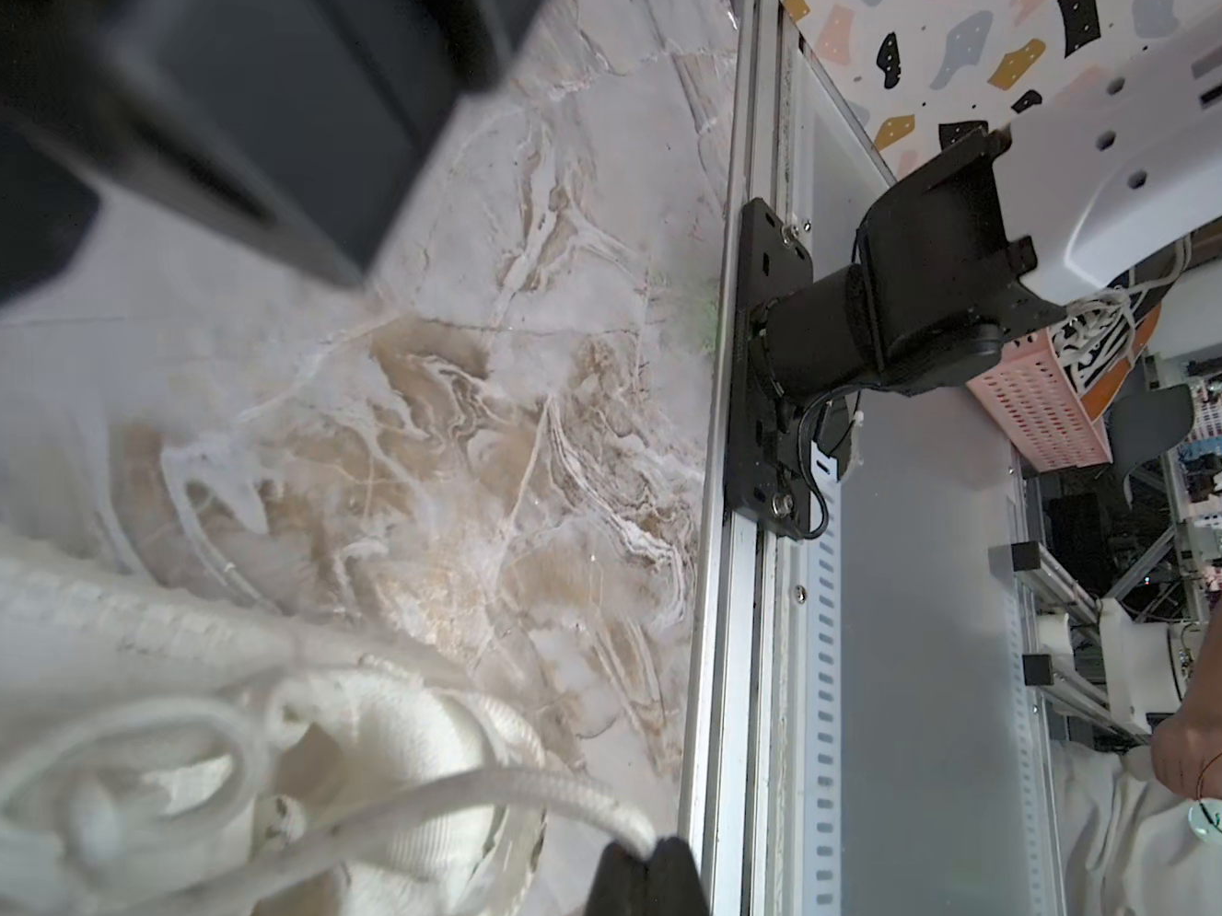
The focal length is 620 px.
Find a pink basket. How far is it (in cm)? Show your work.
Pixel: (1022, 388)
Edge pixels: (1007, 435), (1074, 392)
Apparent size = √((1074 − 1007)² + (435 − 392)²) = 80 px
True size ≈ 8.3 cm
Depth = focal length × true size ÷ apparent size = 620 × 8.3 ÷ 80 = 64.3 cm
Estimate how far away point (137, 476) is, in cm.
15.7
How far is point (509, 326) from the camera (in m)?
0.25
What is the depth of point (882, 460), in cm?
48.4
